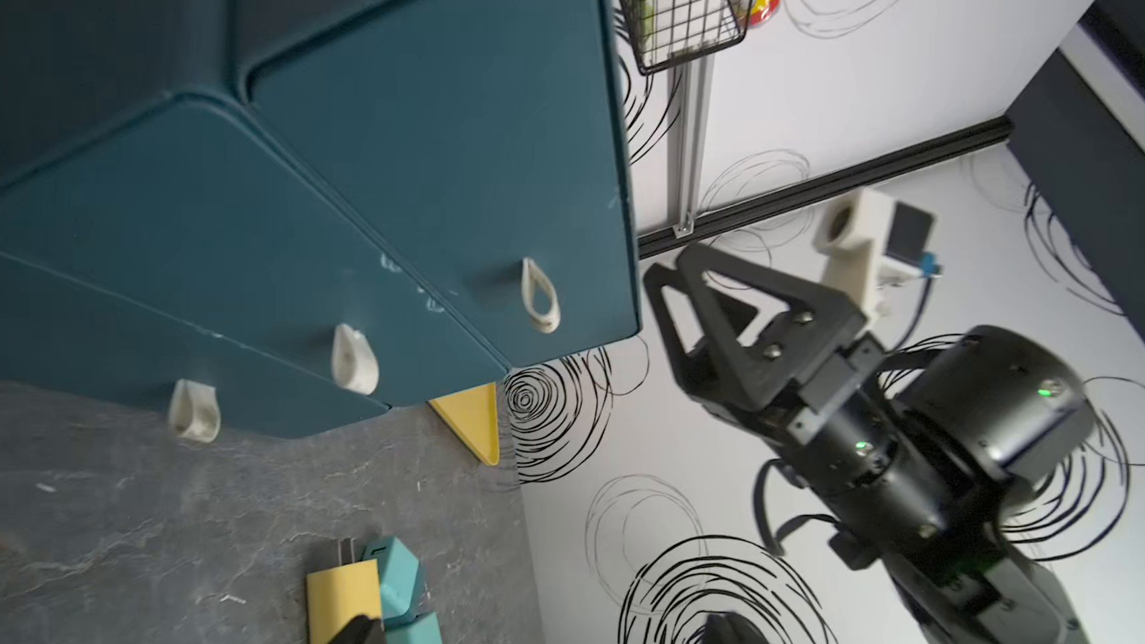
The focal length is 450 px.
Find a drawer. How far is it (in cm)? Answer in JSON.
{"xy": [446, 107], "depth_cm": 9.8}
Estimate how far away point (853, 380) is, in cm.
21.3
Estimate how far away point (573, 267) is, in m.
0.168
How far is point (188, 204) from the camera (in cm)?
10.4
